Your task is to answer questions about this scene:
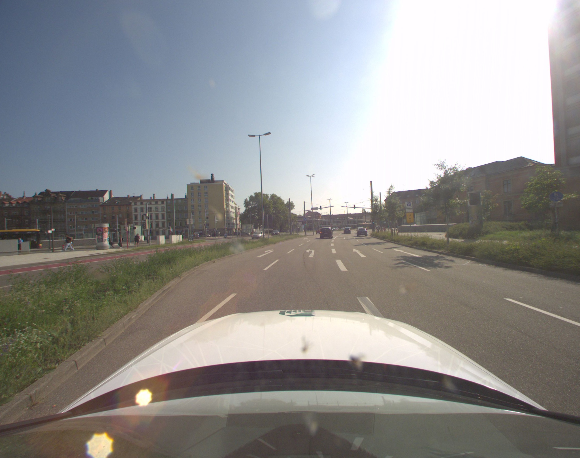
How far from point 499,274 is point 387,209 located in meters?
19.4

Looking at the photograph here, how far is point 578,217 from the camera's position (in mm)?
18311

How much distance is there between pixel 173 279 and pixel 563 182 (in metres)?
30.5

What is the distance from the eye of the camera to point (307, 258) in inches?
442

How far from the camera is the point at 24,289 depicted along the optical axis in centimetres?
462

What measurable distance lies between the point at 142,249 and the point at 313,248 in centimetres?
1725

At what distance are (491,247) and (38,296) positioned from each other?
45.5 feet

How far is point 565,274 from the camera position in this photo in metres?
6.15

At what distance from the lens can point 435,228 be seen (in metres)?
37.4

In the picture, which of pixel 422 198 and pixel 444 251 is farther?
pixel 422 198

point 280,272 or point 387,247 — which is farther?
point 387,247

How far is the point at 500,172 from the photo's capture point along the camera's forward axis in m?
43.1

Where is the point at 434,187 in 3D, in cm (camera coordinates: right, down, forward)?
(858, -241, 1326)

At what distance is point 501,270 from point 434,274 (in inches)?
106

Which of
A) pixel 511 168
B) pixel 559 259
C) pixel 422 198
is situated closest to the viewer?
pixel 559 259

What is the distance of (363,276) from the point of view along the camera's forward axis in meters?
6.89

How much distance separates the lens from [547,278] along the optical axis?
617 cm

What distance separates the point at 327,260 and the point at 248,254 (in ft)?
18.4

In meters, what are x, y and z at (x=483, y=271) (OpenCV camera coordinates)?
(6.34, 1.45, 7.28)

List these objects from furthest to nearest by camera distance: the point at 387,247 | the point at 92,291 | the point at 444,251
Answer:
the point at 387,247 → the point at 444,251 → the point at 92,291

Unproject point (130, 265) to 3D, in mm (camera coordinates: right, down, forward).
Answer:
(-5572, 1270, 7390)

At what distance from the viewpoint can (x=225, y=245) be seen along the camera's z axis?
45.4ft
